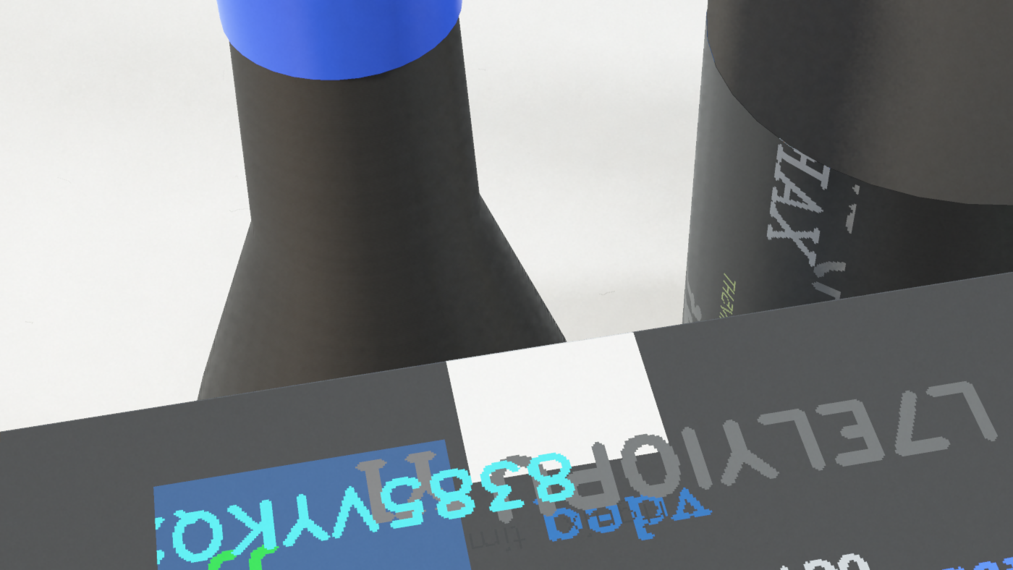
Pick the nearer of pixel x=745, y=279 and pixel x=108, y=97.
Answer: Going with pixel x=745, y=279.
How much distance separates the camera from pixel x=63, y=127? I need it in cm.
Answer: Approximately 51.6 cm.
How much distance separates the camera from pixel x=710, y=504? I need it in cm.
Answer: Roughly 15.2 cm.
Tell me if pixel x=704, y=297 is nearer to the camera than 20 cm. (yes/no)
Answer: No.
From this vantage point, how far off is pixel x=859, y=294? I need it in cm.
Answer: Its depth is about 28.5 cm.
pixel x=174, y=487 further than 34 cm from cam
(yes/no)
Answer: No.
